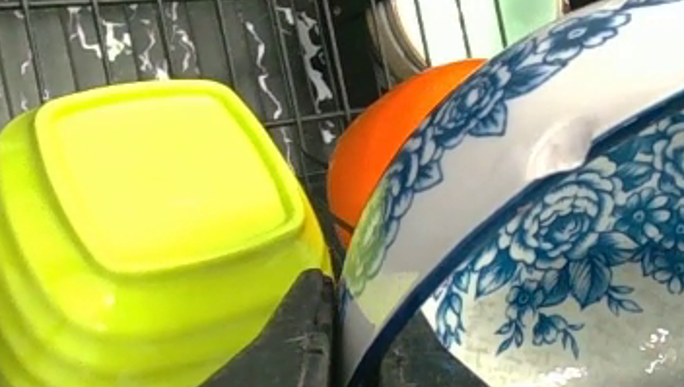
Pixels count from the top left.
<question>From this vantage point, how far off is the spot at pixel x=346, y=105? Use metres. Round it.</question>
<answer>Approximately 0.55 metres.</answer>
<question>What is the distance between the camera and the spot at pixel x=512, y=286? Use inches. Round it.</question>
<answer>Around 6 inches.</answer>
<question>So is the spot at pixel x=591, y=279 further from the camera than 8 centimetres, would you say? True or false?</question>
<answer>True</answer>
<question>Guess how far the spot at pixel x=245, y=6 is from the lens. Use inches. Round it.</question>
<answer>About 21 inches from the camera.</answer>
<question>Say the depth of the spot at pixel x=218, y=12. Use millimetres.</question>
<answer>Looks like 510 millimetres.</answer>
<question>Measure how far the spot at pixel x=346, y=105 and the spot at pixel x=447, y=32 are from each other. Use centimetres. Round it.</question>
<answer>The distance is about 10 centimetres.</answer>
